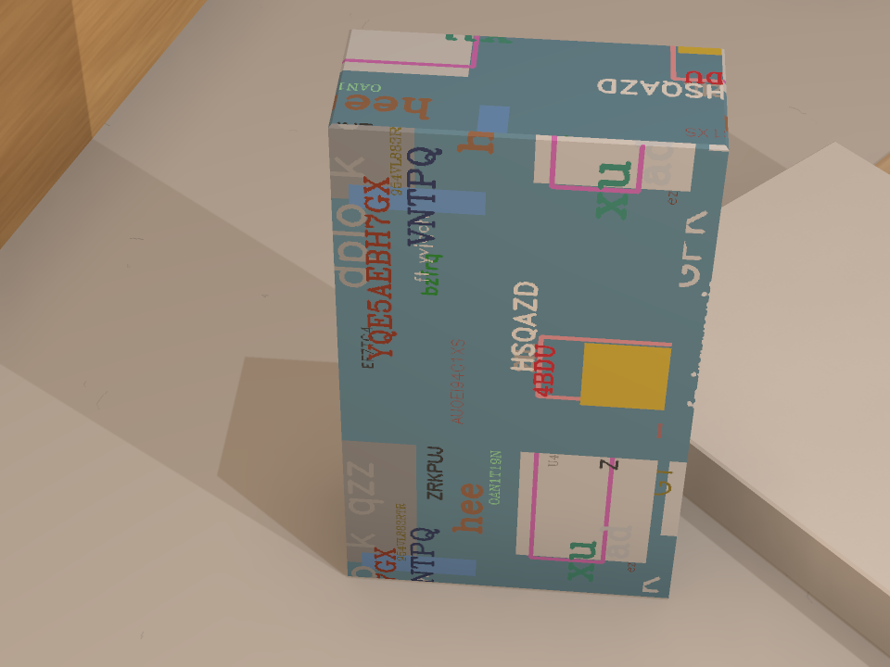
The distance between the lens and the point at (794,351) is 0.586 metres.
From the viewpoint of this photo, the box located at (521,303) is 0.471 metres away.
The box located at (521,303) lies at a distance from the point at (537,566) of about 0.100 metres.
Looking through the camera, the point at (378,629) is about 0.535 metres away.
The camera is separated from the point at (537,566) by 0.538 metres.
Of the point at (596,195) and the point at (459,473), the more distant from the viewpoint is the point at (459,473).
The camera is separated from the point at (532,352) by 0.482 metres.
